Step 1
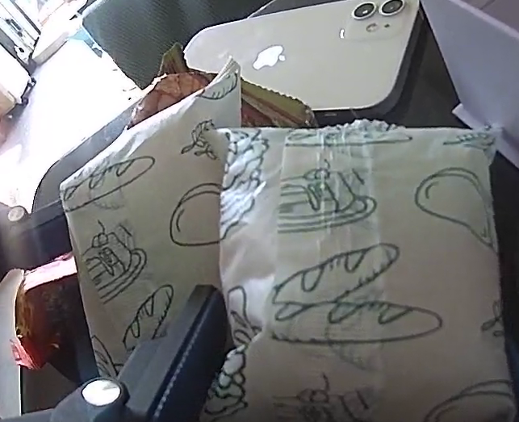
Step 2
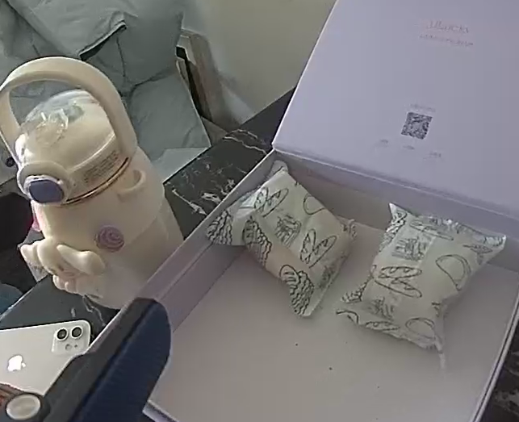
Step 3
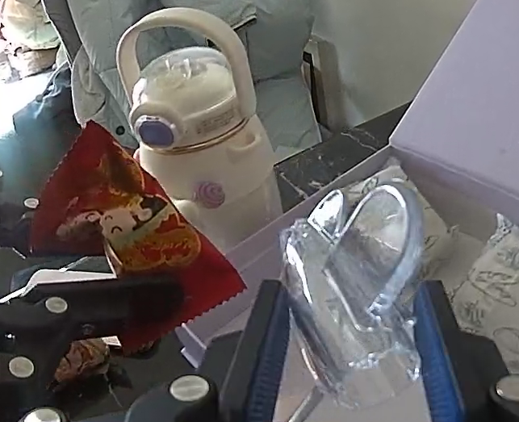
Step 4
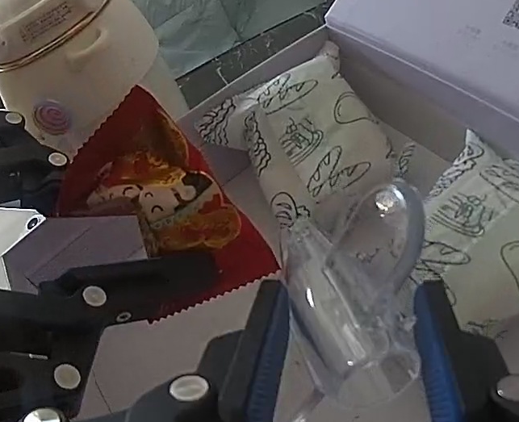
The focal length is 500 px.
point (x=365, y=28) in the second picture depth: 39.6 centimetres.
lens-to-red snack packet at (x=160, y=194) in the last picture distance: 15.8 centimetres.
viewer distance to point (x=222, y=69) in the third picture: 32.0 centimetres.
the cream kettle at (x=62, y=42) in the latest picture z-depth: 22.1 centimetres.
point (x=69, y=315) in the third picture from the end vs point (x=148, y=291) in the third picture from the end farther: Point (x=69, y=315) in the third picture from the end.
